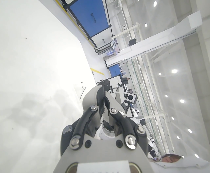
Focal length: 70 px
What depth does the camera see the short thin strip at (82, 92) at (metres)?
About 0.39 m.
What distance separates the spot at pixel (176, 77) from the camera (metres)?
About 2.91 m.
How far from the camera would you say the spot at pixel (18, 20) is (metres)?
About 0.20 m.
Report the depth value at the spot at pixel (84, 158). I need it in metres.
About 0.05 m.
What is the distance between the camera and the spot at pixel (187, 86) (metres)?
About 2.63 m.
